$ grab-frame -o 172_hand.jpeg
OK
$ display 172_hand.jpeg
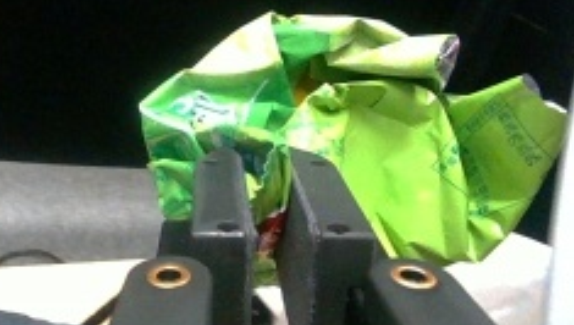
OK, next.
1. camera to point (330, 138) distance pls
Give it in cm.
Around 12.7 cm
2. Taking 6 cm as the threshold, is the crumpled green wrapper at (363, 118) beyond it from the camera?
Yes
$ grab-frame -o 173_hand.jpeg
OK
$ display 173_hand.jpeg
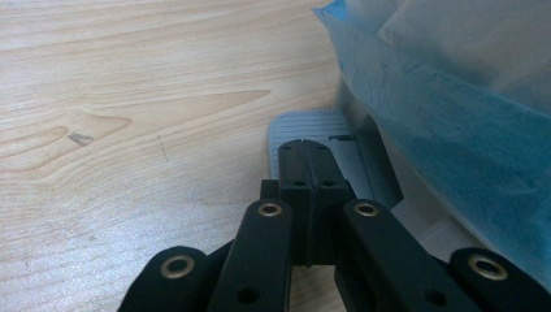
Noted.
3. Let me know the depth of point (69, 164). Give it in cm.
Around 11.5 cm
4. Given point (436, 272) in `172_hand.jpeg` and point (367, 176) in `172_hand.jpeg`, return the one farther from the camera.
Point (367, 176) in `172_hand.jpeg`
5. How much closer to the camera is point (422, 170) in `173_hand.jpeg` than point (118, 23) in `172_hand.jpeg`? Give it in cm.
105.0 cm
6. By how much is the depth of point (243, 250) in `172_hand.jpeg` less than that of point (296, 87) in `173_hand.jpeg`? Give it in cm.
8.4 cm
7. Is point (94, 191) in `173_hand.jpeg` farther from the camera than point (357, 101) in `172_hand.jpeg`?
No
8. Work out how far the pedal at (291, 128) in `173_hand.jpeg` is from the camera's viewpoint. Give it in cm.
Around 13.2 cm
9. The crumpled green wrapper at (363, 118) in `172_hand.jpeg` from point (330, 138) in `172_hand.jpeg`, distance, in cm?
Around 1.0 cm
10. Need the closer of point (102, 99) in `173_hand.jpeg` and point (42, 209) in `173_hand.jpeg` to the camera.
Point (42, 209) in `173_hand.jpeg`
